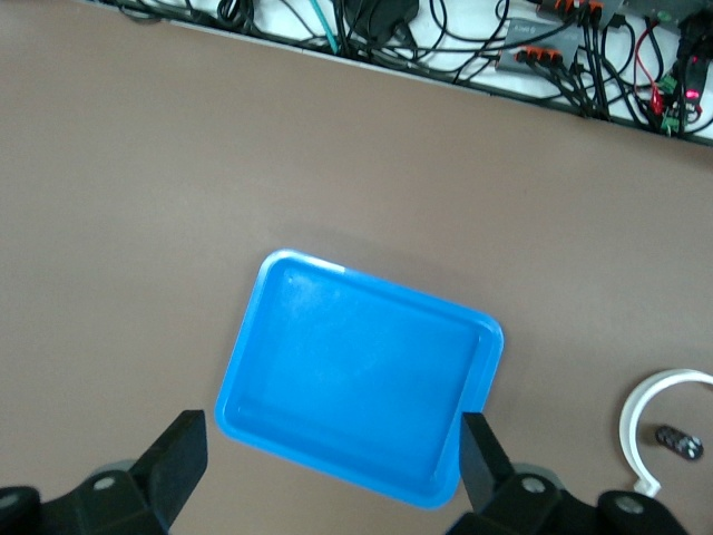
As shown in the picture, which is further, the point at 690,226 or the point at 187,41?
the point at 187,41

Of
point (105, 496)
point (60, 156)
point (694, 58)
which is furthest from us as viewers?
point (60, 156)

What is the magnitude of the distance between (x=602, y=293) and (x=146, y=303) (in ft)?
2.073

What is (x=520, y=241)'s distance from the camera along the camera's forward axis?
58.7 centimetres

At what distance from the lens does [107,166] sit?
0.619 m

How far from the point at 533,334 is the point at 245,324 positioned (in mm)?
388

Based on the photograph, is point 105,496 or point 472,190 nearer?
point 105,496

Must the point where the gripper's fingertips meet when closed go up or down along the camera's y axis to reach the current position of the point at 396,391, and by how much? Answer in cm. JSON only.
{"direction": "down", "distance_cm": 10.1}

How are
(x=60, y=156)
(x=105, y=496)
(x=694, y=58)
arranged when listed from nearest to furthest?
(x=105, y=496) < (x=694, y=58) < (x=60, y=156)

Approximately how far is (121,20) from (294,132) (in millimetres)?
306

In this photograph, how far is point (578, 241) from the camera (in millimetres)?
583

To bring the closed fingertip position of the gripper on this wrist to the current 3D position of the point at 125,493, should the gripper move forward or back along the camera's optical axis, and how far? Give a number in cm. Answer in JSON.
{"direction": "back", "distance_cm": 6.4}

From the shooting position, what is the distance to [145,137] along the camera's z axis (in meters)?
0.617

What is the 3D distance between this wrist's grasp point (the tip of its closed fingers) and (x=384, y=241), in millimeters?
447

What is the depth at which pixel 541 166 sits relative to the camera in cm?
58.7

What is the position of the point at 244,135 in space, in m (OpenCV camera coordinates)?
(-0.164, -0.194, 0.610)

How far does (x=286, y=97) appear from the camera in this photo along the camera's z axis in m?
0.608

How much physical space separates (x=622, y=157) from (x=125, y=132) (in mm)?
697

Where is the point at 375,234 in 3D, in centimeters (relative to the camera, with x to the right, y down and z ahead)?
(2.2, -5.2, 59.8)

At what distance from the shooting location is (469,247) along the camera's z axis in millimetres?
591

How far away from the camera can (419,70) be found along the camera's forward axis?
0.601 meters

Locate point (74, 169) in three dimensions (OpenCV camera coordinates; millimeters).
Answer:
(-415, -148, 621)

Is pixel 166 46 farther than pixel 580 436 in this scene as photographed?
Yes

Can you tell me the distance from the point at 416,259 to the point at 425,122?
190 millimetres

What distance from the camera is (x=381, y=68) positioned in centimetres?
60.4

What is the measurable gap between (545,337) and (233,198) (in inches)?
18.54

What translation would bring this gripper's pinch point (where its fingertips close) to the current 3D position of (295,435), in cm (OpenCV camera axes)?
(-7.8, 16.2, 43.0)
